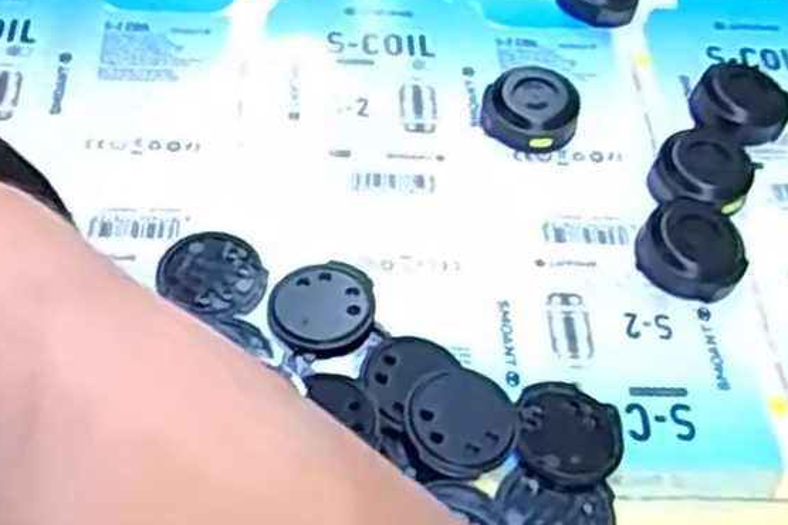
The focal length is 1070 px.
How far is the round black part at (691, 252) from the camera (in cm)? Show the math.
Edges: (634, 251), (745, 251)
Real span ≈ 3.3 cm
Span in the image = 745 - 634 = 111 px
Depth = focal length × real span / span in the image = 1070 × 3.3 / 111 = 31.8 cm
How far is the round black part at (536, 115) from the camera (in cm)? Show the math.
Edges: (480, 108), (580, 108)
Real span ≈ 3.3 cm
Span in the image = 580 - 480 = 100 px
Depth = focal length × real span / span in the image = 1070 × 3.3 / 100 = 35.3 cm
